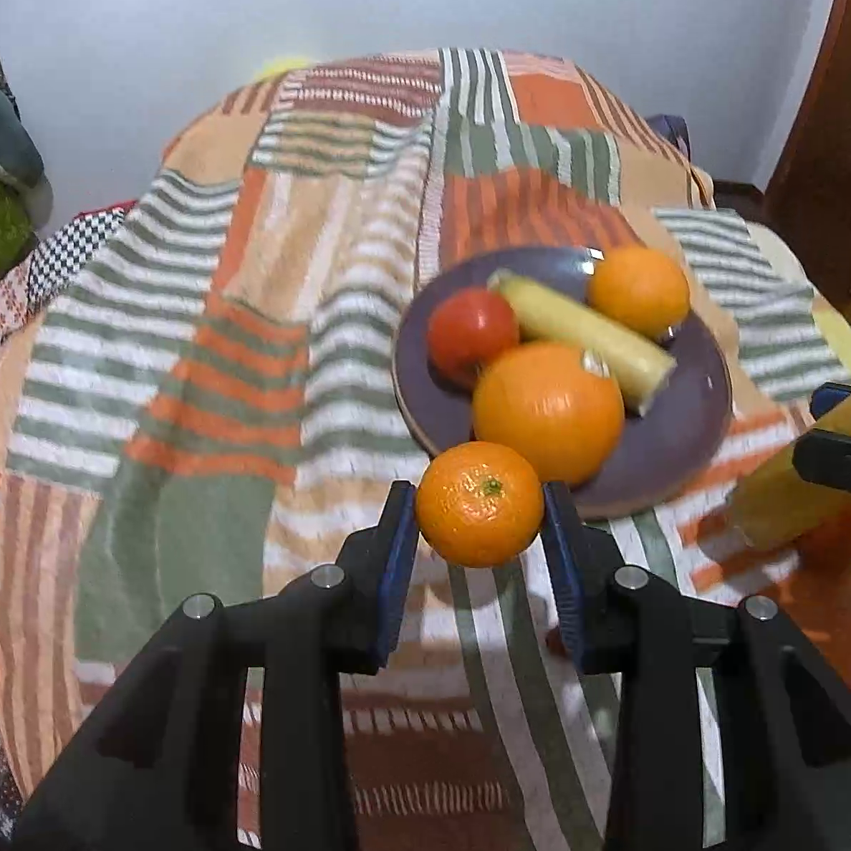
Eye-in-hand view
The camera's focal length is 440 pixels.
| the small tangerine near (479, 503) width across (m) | 0.03 |
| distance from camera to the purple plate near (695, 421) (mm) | 220 |
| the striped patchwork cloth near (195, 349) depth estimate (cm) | 20 |
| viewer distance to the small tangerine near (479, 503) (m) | 0.10 |
